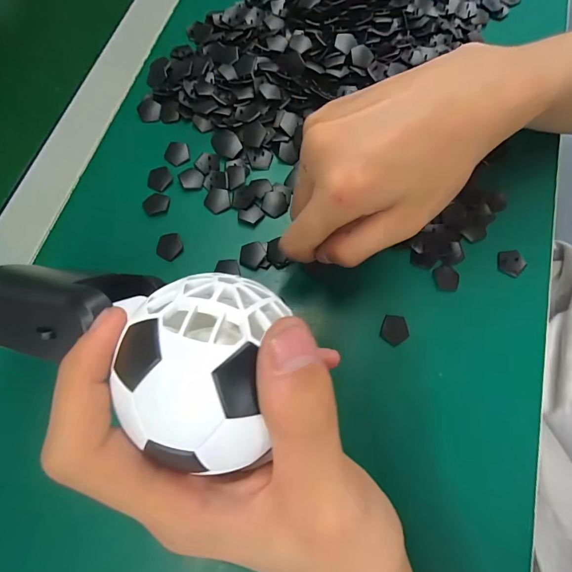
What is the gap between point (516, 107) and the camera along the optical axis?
164 millimetres

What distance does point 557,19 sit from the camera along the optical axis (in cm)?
79.2

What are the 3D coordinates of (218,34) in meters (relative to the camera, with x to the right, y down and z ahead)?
(-0.057, -0.212, 0.295)

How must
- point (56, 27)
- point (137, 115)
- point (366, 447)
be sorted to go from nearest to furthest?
point (366, 447)
point (137, 115)
point (56, 27)

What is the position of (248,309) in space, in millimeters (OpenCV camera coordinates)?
(-11, 7, 101)

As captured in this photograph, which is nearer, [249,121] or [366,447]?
[366,447]

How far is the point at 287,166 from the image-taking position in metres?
0.268

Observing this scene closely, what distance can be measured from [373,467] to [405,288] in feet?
0.373

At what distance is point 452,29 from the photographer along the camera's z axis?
0.309m

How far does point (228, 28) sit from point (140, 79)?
0.288ft

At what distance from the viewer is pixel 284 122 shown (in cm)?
26.9

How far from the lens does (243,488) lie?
0.106 meters

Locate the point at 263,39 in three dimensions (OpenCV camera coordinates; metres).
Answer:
(-0.019, -0.206, 0.291)

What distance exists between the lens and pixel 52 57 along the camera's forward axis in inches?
38.46

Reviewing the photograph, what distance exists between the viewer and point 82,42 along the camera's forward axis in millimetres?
974

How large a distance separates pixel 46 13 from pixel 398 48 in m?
1.081

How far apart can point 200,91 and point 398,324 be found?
234mm

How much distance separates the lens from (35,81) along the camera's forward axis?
98.5 cm

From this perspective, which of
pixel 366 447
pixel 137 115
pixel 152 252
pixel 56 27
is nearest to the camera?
pixel 366 447

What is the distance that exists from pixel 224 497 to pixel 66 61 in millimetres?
1285

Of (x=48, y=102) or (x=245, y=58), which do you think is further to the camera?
(x=48, y=102)

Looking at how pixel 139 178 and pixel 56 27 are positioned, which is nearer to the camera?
pixel 139 178

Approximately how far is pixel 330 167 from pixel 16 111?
1211 mm
